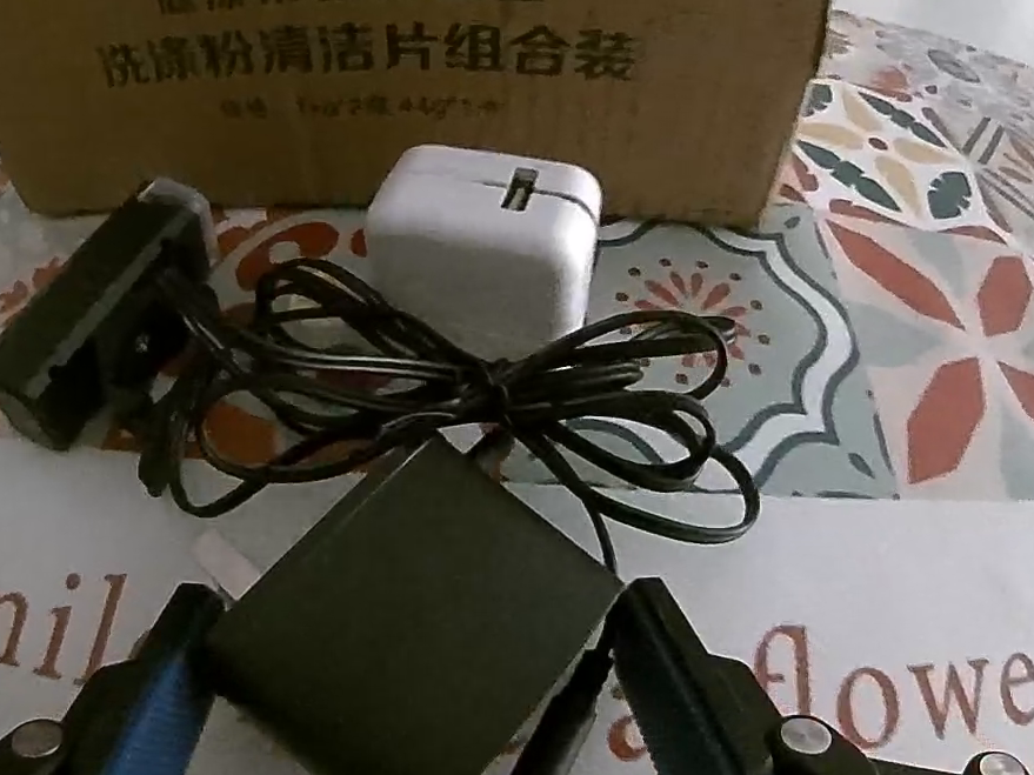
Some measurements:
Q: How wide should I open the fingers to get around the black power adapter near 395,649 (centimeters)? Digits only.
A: 4.0
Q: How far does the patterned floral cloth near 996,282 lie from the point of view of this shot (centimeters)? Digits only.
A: 17.1
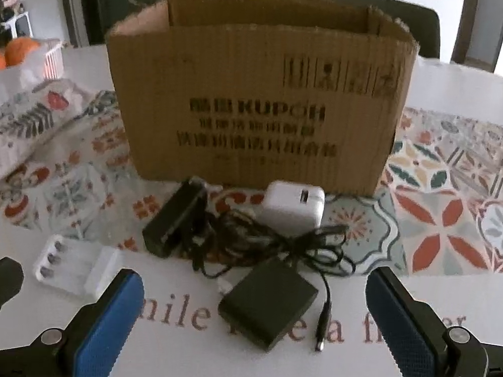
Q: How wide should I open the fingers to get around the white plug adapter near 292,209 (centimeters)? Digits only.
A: 4.3
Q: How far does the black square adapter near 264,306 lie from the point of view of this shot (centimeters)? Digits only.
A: 17.0
